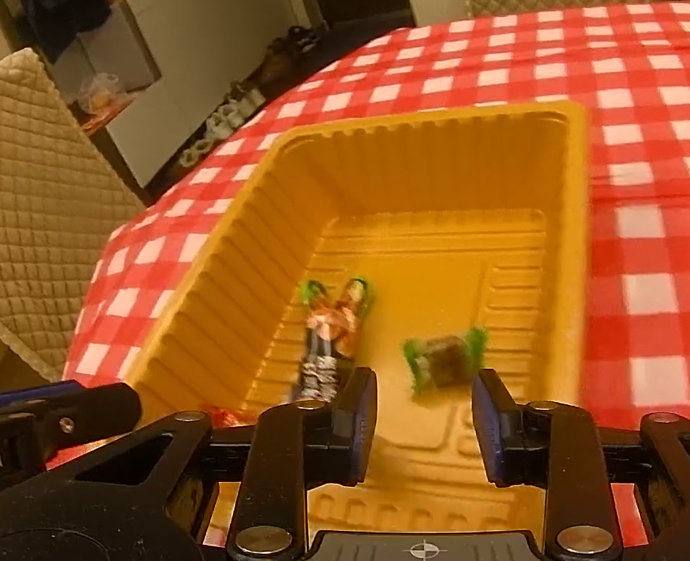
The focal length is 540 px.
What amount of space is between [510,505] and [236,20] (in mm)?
2896

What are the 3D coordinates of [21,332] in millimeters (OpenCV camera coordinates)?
(-543, 93, 797)

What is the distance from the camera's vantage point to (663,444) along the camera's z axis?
0.241ft

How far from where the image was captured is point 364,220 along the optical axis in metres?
0.394

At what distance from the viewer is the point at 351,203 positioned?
1.304 feet

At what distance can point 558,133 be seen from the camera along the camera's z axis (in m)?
0.304

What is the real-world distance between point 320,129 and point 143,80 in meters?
2.135

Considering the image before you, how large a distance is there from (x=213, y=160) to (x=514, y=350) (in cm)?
40.4

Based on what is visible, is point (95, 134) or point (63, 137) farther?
point (95, 134)

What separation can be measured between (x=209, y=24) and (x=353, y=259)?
8.281ft

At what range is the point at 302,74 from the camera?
2.806 m

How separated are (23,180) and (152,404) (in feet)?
2.562

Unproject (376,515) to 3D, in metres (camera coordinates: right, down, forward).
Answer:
(0.012, 0.110, 0.239)

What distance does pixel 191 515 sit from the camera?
0.076 meters

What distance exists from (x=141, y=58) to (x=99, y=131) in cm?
38.0

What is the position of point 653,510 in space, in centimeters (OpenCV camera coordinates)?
(4.7, 3.7, 7.0)

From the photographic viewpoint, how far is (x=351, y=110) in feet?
1.759

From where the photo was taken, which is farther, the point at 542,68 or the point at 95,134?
the point at 95,134

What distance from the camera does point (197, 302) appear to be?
30.4 centimetres

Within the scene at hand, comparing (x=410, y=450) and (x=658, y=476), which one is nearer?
(x=658, y=476)

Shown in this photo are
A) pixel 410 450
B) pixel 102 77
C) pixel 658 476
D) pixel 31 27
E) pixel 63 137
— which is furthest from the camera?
pixel 102 77

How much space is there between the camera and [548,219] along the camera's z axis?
0.328m

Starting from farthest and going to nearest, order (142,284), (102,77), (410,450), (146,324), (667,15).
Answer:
(102,77)
(667,15)
(142,284)
(146,324)
(410,450)
